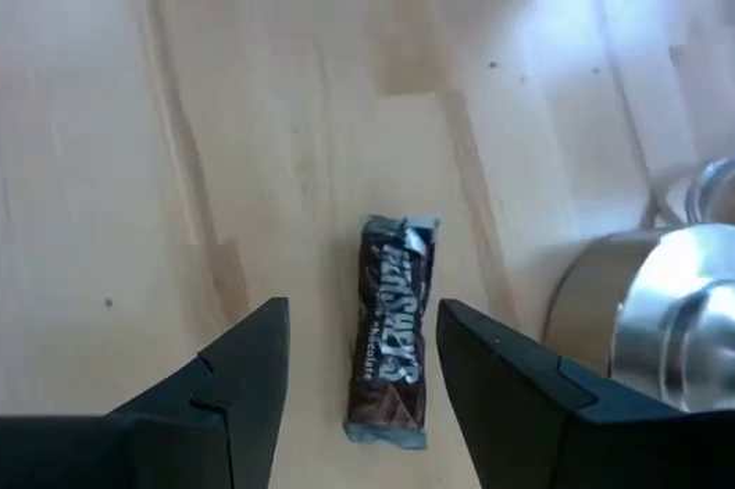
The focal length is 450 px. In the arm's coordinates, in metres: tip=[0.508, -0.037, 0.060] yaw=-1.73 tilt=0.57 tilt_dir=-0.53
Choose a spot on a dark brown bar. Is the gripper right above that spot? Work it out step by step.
Dark brown bar: at (395, 329)
Spot straight below the gripper: (324, 324)
Offset right in the image ~ 0.023 m
Offset up in the image ~ -0.002 m
Image right, in the arm's axes = (cos(yaw), sin(yaw)) = (cos(-1.73), sin(-1.73)) = (-0.159, -0.987)
Image up, in the arm's axes = (-sin(yaw), cos(yaw)) = (0.987, -0.159)
Move = offset right * image right + offset up * image up = 0.023 * (-0.159, -0.987) + (-0.002) * (0.987, -0.159) = (-0.006, -0.022) m
Goal = tip + move = (0.508, -0.037) + (-0.006, -0.022) = (0.502, -0.059) m
Distance to move = sqrt((-0.006)**2 + (-0.022)**2) = 0.023 m
Lined up (within 0.02 m)? 0.023 >= 0.02, so no
